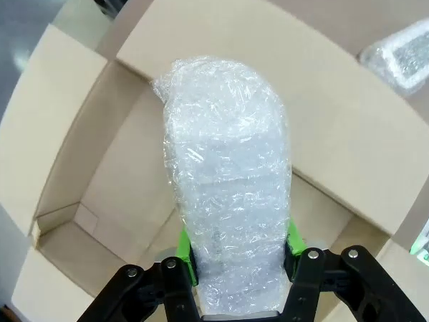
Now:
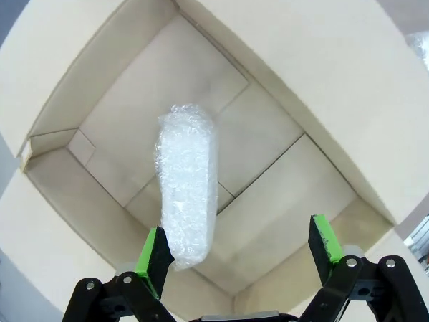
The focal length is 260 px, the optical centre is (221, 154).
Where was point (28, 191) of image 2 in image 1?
[43, 265]
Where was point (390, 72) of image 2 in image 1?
[349, 95]
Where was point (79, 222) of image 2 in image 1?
[94, 287]
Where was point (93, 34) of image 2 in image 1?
[72, 121]
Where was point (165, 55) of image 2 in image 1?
[143, 123]
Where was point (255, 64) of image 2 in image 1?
hidden
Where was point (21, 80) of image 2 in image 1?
[19, 168]
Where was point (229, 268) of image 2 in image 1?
hidden
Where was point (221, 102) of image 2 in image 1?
hidden
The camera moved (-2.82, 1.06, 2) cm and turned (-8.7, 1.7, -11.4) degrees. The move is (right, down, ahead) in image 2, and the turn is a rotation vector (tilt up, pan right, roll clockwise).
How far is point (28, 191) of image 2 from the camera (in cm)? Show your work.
Match in image 1: (43, 265)
Lens distortion: too large to triangulate
Depth by eye ≈ 23.1 cm
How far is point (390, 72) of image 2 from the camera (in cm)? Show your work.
Match in image 1: (349, 95)
Lens distortion: too large to triangulate
Depth by eye ≈ 18.9 cm
